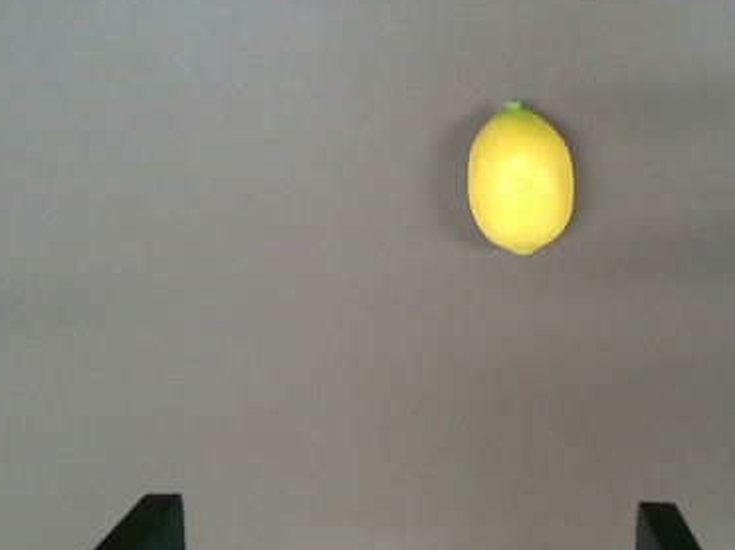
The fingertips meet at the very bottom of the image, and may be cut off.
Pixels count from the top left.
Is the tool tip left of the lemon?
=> Yep
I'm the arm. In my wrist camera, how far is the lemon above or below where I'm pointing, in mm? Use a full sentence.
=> Viewed through the wrist-mounted camera, the lemon is displaced vertically from the gripper's boresight by 89 mm up.
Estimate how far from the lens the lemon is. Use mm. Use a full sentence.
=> The distance from the camera to the lemon is 462 mm.
